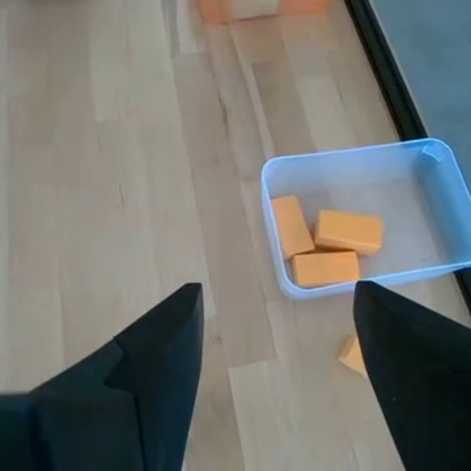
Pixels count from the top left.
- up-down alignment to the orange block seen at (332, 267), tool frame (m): 0.118 down
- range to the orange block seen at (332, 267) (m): 0.411
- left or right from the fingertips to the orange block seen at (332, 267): right
